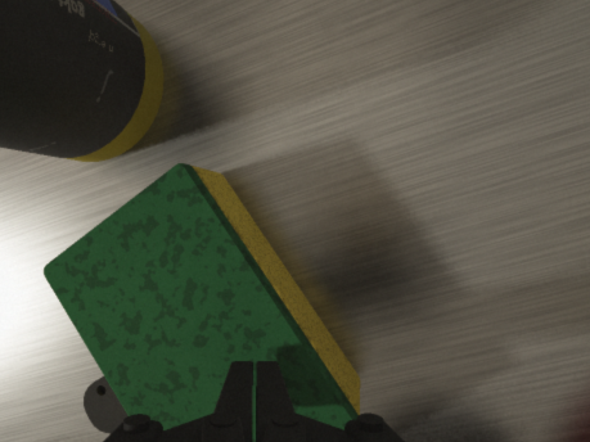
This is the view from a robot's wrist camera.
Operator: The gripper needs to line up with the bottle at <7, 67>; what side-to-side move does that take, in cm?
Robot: left 5.7cm
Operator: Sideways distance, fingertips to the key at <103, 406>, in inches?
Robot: left 2.3in
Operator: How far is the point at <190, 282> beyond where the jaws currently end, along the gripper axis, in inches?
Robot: 0.4in
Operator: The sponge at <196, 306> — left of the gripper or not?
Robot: yes
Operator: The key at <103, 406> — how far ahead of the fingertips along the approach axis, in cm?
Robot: 5.5cm
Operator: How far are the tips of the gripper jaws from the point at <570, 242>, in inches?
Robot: 4.3in
